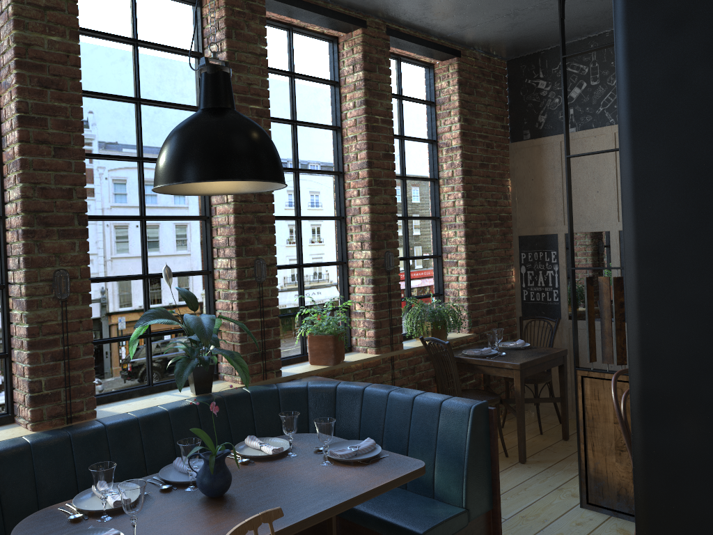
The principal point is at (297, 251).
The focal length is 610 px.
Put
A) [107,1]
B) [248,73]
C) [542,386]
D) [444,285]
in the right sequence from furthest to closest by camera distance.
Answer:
[444,285] > [542,386] > [248,73] > [107,1]

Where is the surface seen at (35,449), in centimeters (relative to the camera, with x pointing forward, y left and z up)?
(270, 116, -87)

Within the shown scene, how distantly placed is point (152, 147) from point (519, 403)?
10.1 feet

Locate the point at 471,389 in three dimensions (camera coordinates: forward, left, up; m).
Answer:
(4.82, -1.36, -1.08)

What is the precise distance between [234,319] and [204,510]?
1.53 meters

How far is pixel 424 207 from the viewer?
17.7ft

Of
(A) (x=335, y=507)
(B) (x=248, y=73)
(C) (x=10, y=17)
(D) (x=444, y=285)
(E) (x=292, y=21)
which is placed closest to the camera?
(A) (x=335, y=507)

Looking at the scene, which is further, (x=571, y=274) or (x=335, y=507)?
(x=571, y=274)

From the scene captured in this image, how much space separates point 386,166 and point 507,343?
180 cm

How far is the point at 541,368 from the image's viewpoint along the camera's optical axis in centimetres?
459

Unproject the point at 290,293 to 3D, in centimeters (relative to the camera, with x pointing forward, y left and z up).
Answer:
(432, 6, -30)

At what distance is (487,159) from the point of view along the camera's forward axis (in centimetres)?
555

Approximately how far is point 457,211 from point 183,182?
11.9ft

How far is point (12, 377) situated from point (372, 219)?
2577 millimetres

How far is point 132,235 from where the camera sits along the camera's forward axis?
3.54 metres

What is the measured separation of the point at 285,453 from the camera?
113 inches

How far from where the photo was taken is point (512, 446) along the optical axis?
479 cm

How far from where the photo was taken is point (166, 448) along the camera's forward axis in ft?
10.1

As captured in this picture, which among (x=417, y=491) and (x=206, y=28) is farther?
(x=206, y=28)

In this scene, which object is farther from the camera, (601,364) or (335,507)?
(601,364)

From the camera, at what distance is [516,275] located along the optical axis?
579 cm

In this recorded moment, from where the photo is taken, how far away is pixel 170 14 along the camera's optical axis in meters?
3.74

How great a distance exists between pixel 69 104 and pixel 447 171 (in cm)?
340
